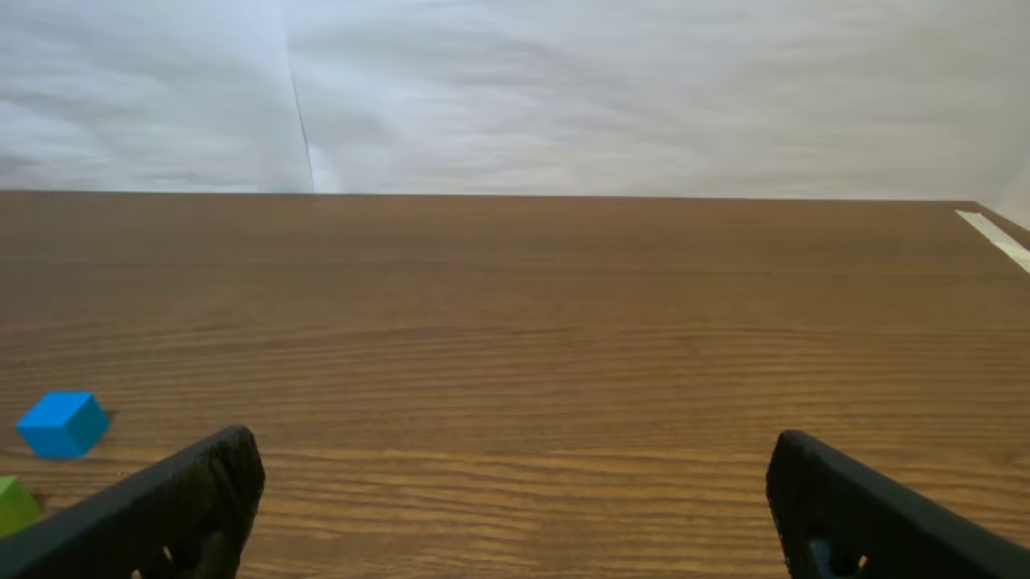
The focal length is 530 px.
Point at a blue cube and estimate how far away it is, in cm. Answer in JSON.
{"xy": [61, 427], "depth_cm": 29.3}
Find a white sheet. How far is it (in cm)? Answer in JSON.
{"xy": [148, 103], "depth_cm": 58.0}
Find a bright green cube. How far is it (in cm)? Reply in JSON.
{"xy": [26, 505], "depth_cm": 26.5}
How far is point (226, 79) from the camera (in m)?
0.564
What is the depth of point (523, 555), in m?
0.260
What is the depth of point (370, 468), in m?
0.303
